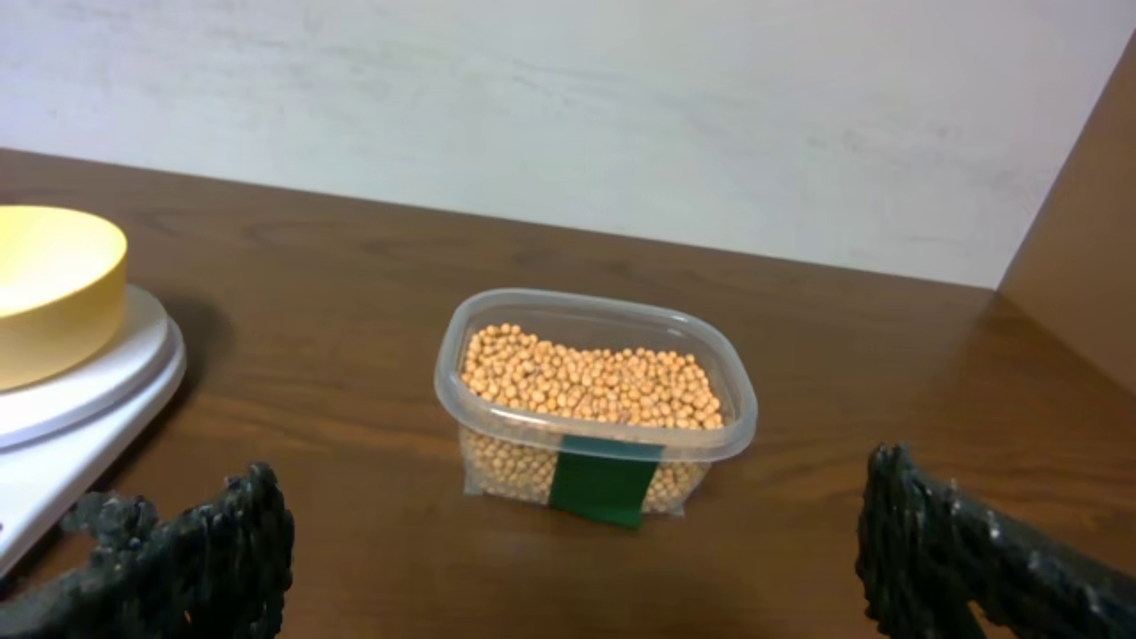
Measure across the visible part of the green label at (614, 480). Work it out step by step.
Physical size ≈ 4.7 cm
Endpoints: (555, 468), (647, 487)
Apparent size = sqrt((647 - 555)^2 + (487 - 468)^2) = 94 px
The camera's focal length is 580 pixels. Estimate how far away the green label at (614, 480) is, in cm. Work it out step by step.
Depth = focal length * physical size / apparent size = 580 * 4.7 / 94 = 29.0 cm
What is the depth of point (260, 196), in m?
0.574
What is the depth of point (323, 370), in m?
0.366
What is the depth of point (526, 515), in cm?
29.5
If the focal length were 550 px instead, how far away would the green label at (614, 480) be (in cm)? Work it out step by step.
Depth = focal length * physical size / apparent size = 550 * 4.7 / 94 = 27.5 cm
